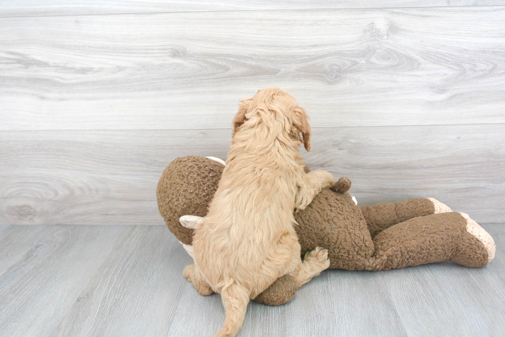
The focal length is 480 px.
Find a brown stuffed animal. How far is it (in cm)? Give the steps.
Pixel: (336, 225)
Edge pixels: (158, 197), (493, 251)
Apparent span = √((493 - 158)² + (251 - 197)²) = 339 px
Physical span ≈ 58.0 cm
Depth = focal length · physical span / apparent span = 480 · 58.0 / 339 = 82.1 cm
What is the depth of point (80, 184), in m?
1.037
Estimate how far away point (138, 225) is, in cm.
106.6
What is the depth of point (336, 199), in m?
0.829
